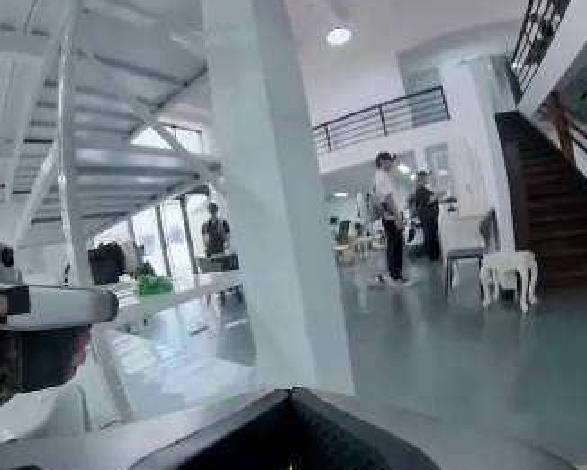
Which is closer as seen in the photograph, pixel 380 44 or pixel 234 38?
pixel 234 38

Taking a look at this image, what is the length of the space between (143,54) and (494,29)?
21.926ft

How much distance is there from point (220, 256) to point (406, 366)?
2.893 metres

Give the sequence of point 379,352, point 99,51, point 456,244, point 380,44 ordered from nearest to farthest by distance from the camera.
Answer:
1. point 99,51
2. point 379,352
3. point 456,244
4. point 380,44

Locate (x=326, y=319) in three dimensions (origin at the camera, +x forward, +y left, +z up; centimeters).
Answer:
(84.7, -10.7, -27.4)

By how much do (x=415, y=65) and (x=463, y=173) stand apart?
3.298m

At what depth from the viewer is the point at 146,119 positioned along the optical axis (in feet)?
2.301

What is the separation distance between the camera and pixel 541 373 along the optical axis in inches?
38.45

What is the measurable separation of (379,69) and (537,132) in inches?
134.60

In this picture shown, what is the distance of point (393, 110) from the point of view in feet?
17.369

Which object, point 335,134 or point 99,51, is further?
point 335,134

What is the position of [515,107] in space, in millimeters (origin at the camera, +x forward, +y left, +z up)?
(4251, -4399, 2635)

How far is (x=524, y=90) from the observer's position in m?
3.706

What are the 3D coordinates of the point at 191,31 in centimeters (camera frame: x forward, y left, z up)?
(87.0, 38.4, 76.9)

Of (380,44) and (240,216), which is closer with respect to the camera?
(240,216)

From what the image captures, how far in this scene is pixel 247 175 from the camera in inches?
31.88

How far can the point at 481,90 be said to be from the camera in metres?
1.946

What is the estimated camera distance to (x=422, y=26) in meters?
4.643

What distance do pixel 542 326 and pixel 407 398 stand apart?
1.151 meters

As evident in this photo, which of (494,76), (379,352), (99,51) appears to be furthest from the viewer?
(494,76)

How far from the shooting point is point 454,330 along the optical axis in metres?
1.726

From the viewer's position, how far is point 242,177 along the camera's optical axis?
2.696 ft

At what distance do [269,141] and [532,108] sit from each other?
545.4 centimetres
